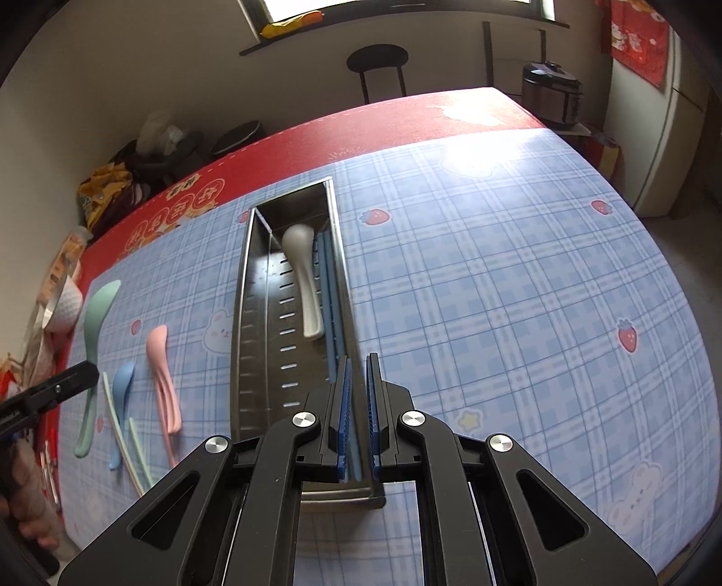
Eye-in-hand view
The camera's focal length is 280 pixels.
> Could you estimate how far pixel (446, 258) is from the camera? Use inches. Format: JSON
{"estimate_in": 9.1}
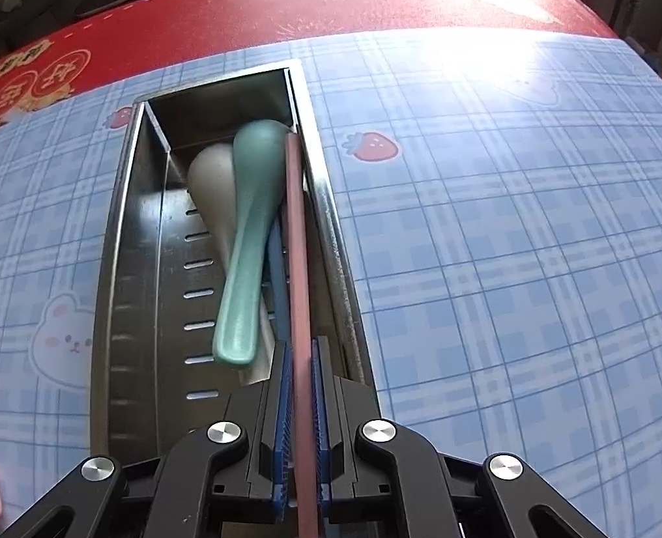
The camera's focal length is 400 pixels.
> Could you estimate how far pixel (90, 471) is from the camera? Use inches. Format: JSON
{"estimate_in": 2.4}
